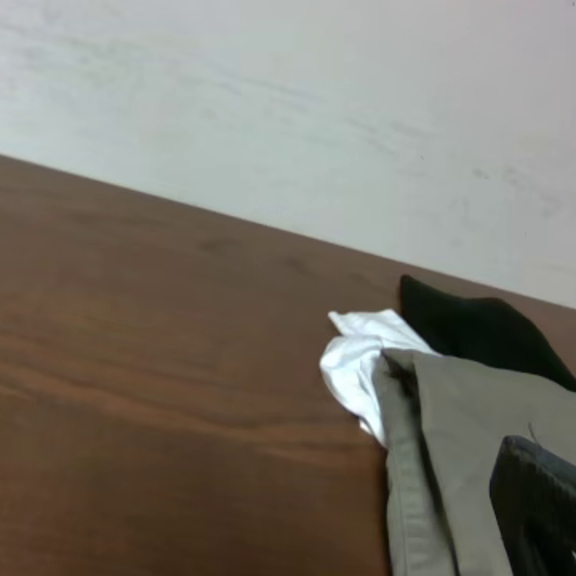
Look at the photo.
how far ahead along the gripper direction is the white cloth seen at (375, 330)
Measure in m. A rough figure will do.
0.34 m
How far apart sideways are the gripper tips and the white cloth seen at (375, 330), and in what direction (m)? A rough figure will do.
Right by 0.12 m
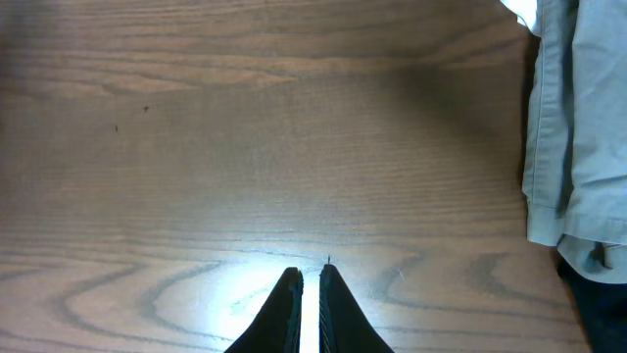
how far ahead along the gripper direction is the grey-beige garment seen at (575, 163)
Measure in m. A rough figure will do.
0.16 m
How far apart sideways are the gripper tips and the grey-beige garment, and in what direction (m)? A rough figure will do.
Right by 0.21 m
